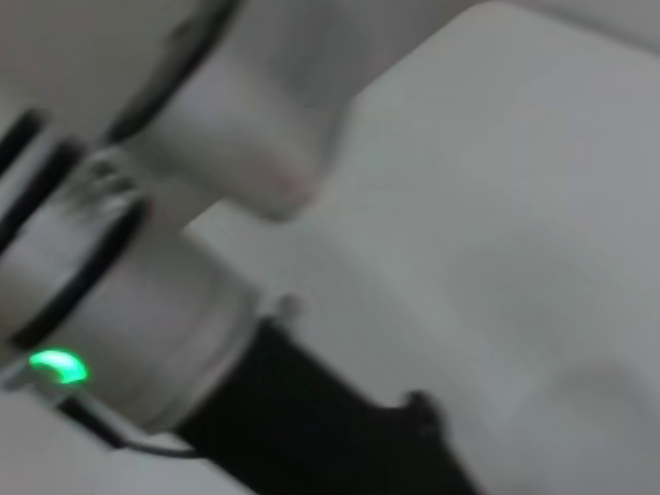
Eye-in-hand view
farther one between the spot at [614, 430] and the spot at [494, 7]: the spot at [494, 7]
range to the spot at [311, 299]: 25.0 in
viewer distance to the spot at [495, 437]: 19.4 in
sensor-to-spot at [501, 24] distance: 30.2 in
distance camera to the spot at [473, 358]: 21.2 in
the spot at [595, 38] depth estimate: 27.4 in
